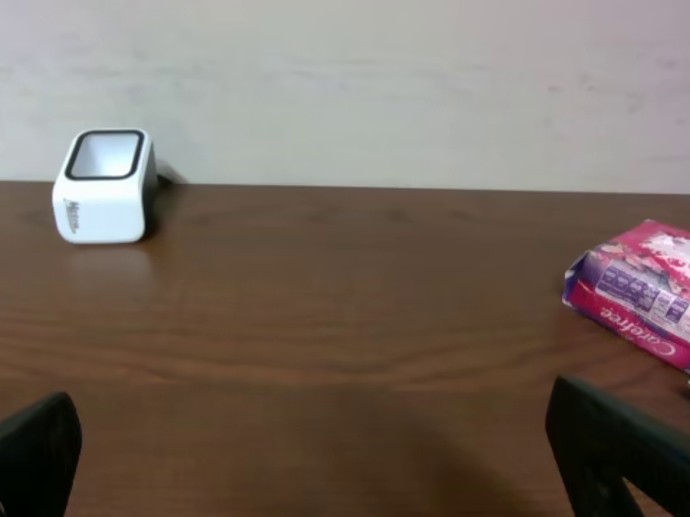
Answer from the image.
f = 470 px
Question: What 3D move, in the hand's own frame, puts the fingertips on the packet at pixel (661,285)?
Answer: 25.9 centimeters to the right, then 8.6 centimeters down, then 22.6 centimeters forward.

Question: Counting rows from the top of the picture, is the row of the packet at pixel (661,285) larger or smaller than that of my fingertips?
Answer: Smaller.

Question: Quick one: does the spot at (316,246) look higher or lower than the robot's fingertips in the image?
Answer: Higher.

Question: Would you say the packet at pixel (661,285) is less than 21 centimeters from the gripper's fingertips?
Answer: No.

